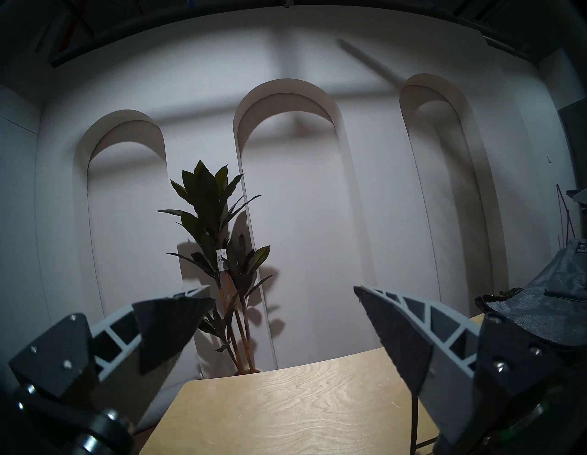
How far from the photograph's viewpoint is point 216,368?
55.50 inches

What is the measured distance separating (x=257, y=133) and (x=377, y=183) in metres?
0.985

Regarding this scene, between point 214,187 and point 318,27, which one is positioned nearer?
point 214,187

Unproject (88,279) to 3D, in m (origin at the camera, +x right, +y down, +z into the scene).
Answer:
(-1.499, 0.402, 1.443)

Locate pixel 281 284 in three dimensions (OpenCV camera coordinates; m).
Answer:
(-0.053, 0.438, 1.666)

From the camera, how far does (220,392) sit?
42.6 cm

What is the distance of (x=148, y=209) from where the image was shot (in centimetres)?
160.5

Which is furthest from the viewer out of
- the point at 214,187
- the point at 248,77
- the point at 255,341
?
the point at 248,77

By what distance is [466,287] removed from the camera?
1760 mm

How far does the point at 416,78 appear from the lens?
5.592 feet

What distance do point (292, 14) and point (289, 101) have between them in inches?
31.34

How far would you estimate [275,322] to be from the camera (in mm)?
1644

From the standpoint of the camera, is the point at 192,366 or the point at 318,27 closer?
the point at 192,366

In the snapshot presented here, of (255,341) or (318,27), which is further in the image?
(318,27)

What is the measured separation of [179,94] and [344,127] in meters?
1.232

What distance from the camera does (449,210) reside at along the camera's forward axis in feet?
5.881

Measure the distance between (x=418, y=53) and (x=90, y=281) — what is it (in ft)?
10.851

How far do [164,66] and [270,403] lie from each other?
84.15 inches

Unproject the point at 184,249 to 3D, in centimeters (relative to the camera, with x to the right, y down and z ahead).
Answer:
(-68.5, 15.7, 144.3)

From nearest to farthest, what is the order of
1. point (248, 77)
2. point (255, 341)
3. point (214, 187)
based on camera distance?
point (214, 187) < point (255, 341) < point (248, 77)

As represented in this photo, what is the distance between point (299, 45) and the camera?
159.6 cm

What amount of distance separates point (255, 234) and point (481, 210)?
6.711 feet

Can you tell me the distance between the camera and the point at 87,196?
1.568m
